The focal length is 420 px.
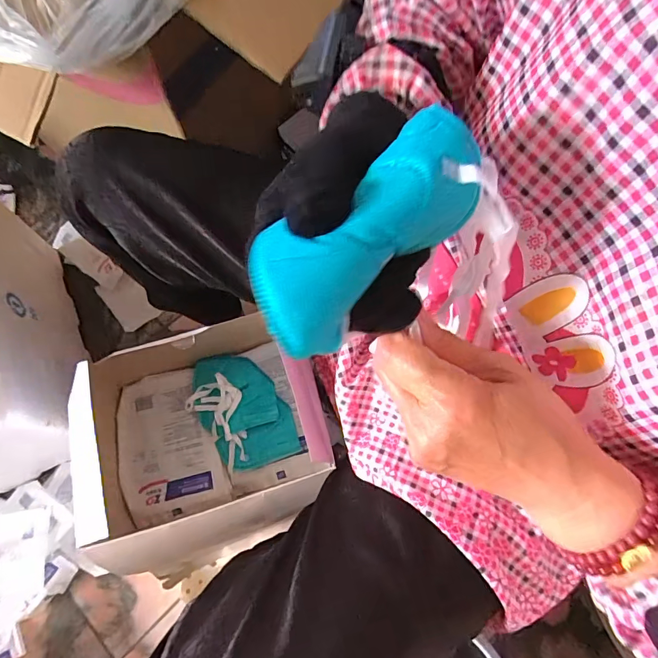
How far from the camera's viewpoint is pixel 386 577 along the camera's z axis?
1.024 ft

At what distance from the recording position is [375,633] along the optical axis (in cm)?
29.8

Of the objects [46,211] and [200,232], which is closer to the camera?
[200,232]

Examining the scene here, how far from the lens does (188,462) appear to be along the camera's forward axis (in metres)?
0.541

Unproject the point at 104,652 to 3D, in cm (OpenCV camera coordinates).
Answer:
(-35.5, 51.2, 66.5)

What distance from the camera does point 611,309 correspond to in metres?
0.226

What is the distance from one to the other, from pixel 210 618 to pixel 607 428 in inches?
11.68

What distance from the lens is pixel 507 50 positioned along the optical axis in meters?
0.250

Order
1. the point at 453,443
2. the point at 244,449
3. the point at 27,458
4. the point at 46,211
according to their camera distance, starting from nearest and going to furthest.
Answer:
the point at 453,443
the point at 244,449
the point at 27,458
the point at 46,211

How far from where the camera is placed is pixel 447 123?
0.596 feet

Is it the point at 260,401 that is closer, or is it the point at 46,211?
the point at 260,401

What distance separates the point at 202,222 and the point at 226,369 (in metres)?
0.229

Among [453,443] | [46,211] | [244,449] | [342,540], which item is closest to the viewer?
[453,443]

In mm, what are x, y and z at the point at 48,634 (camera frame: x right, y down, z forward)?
(-449, 487, 671)

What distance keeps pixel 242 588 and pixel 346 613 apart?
0.269 ft

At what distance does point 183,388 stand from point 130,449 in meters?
0.101

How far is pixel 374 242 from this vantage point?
17.1cm

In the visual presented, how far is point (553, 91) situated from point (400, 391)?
0.170 meters

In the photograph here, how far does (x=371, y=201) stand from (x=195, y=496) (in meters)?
0.475

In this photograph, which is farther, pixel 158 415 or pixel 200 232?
pixel 158 415

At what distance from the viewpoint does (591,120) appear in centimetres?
20.3

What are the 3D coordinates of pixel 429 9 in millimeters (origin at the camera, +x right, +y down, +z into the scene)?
(69, -221, 291)

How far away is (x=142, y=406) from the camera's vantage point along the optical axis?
57.3 centimetres
